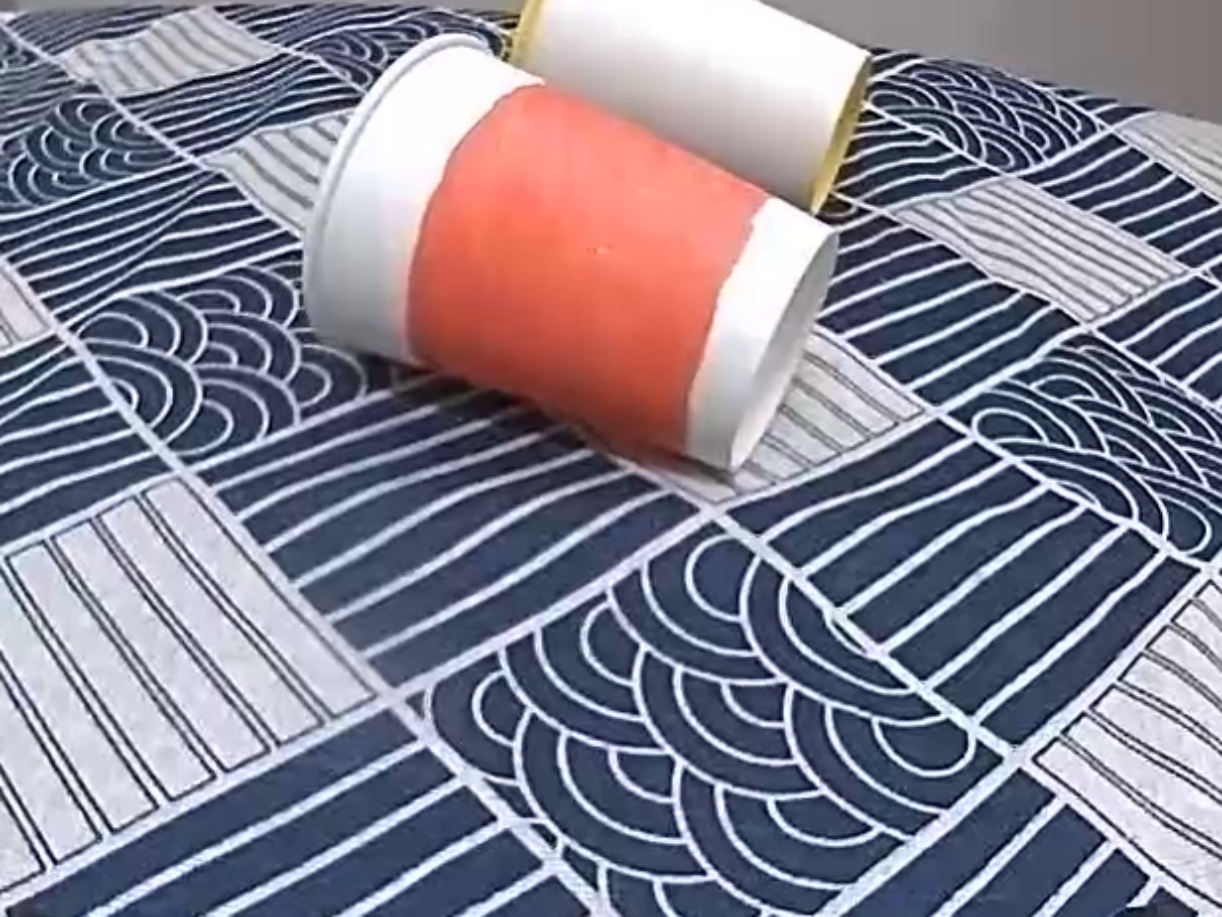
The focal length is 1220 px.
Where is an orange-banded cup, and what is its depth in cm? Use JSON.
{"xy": [500, 233], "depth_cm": 22.1}
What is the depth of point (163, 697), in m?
0.198
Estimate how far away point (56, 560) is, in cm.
22.1
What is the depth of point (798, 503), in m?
0.241
